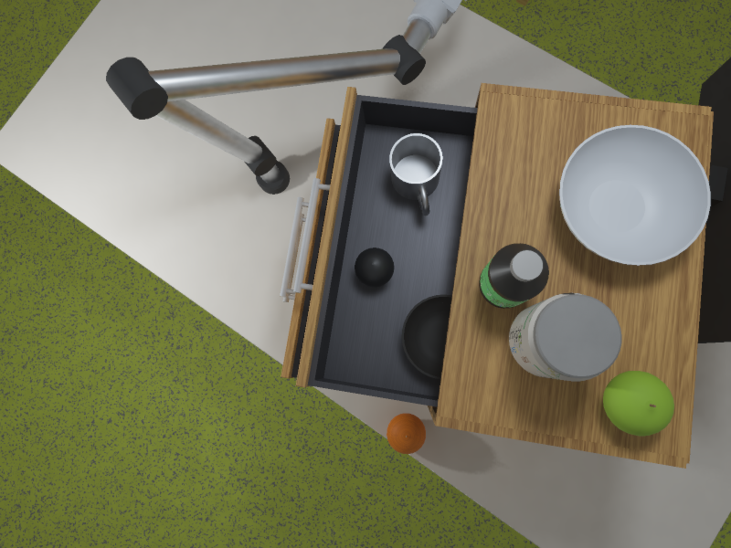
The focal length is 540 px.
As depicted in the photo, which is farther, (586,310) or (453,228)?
(453,228)

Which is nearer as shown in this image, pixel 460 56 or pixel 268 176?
pixel 268 176

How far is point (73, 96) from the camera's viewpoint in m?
1.277

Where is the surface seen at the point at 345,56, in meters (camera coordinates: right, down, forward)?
(-0.030, -0.334, 0.827)

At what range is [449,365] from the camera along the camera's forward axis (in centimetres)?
66.4

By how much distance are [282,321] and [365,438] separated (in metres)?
0.845

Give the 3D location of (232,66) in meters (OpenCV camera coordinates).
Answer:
(-0.184, -0.288, 0.747)

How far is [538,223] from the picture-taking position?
682 mm

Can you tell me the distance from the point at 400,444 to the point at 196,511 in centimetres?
115.0

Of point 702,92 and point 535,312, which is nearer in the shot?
point 535,312

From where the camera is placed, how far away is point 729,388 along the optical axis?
1061 mm

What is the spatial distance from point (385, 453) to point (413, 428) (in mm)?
854

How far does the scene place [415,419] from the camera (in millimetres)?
1047

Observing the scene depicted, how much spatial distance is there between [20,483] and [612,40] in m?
2.671

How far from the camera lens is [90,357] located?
1.961 m

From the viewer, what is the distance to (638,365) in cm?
64.6

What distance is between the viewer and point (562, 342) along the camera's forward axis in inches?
20.81
